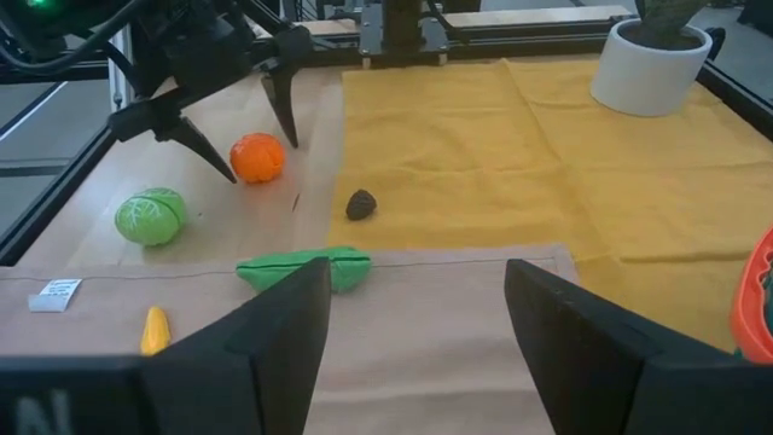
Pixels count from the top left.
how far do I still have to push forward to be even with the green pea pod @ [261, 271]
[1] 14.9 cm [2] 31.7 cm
[1]
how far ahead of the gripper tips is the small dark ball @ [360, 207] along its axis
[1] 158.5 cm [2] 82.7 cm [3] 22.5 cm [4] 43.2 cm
[3]
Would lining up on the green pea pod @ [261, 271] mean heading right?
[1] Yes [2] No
[2]
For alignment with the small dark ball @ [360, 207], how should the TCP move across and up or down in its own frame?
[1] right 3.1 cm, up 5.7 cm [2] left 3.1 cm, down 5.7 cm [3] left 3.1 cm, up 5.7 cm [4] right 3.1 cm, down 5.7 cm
[2]
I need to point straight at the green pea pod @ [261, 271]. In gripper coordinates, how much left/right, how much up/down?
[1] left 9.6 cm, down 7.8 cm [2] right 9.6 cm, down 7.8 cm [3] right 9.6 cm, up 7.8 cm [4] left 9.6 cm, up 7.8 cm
[1]
